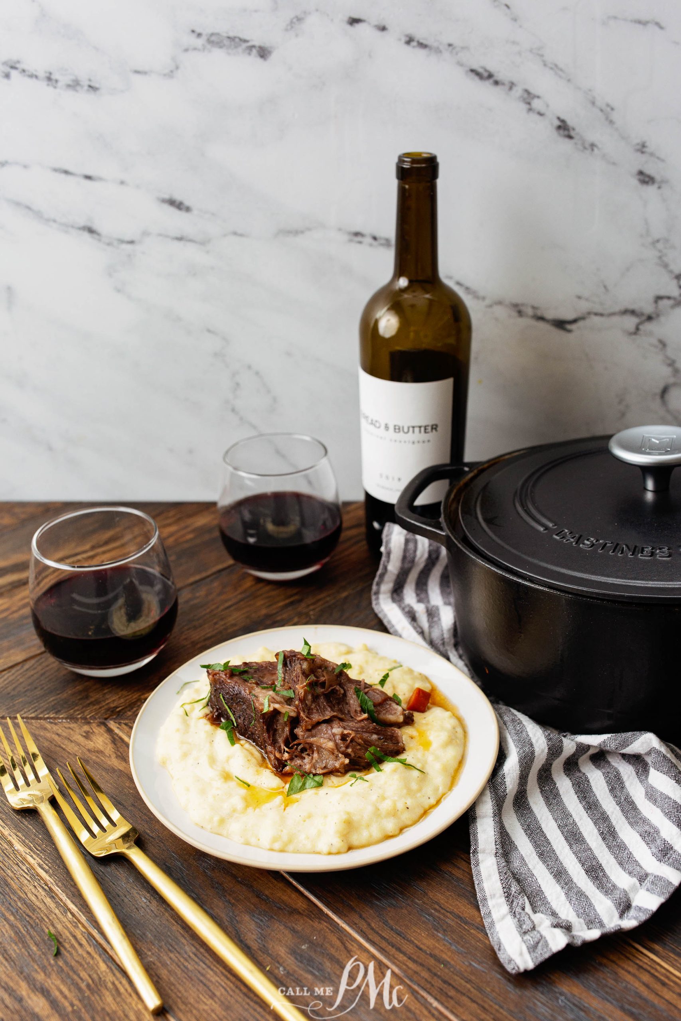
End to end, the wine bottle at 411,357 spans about 30.3 cm.
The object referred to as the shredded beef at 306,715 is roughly 12.3 cm long.
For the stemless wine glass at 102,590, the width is 9.8 cm.
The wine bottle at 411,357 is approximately 8.1 cm in width.
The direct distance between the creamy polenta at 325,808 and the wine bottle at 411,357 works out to 37.1 cm.
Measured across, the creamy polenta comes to 16.9 cm.
